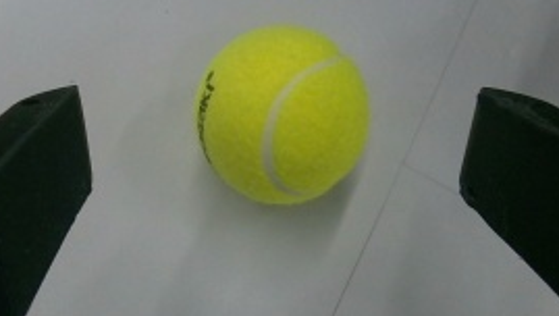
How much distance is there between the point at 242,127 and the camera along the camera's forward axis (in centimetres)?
14.6

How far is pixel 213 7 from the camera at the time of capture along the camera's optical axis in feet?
0.757

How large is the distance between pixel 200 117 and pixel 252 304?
3.02 inches

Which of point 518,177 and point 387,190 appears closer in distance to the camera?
point 518,177

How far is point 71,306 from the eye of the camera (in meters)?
0.166

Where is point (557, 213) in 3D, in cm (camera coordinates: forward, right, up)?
(7.9, 4.7, -0.9)

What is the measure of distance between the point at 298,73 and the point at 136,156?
0.287ft

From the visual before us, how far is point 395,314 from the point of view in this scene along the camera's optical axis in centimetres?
18.6

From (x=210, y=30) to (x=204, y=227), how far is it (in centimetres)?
10.1

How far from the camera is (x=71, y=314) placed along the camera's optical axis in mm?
165

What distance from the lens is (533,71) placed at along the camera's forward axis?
0.248 meters

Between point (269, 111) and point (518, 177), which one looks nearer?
point (518, 177)

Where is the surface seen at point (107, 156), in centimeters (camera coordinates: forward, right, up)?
(19.1, -7.5, 0.0)

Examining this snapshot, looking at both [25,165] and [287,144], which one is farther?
[287,144]

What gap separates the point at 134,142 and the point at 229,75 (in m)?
0.069

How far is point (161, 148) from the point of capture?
0.196 m

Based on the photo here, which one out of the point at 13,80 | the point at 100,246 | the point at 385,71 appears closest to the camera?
the point at 100,246

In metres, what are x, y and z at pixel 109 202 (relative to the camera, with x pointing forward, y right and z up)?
(0.184, -0.071, -0.019)

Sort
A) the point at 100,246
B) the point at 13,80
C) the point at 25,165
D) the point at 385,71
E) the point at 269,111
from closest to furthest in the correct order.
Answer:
the point at 25,165 → the point at 269,111 → the point at 100,246 → the point at 13,80 → the point at 385,71

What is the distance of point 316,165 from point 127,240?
0.278 feet

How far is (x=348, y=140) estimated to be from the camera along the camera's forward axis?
0.155m

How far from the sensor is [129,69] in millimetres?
209

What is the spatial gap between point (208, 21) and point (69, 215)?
160mm
